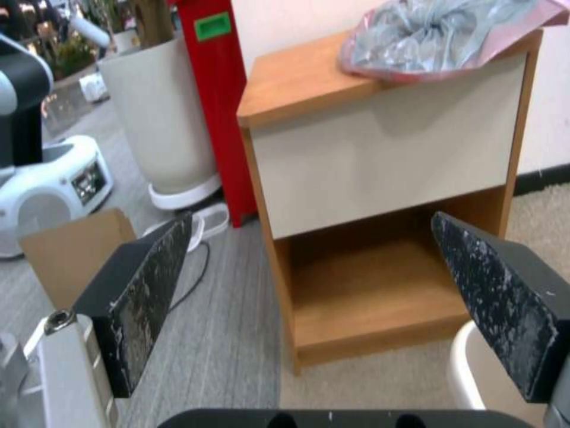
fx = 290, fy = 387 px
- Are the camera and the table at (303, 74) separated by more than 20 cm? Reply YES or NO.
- YES
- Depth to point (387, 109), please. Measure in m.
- 0.379 m
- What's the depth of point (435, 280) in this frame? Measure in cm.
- 61.6 cm
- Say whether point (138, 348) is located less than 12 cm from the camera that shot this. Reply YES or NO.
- YES
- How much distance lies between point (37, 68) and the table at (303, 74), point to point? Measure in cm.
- 139.6 cm
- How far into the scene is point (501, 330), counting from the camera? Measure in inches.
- 3.4 in
